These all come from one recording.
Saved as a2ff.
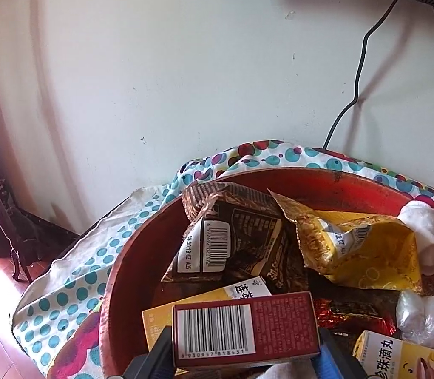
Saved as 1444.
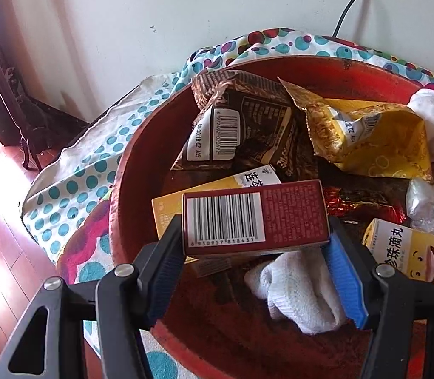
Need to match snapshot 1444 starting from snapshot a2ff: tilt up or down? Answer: down
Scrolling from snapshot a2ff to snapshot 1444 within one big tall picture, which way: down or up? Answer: down
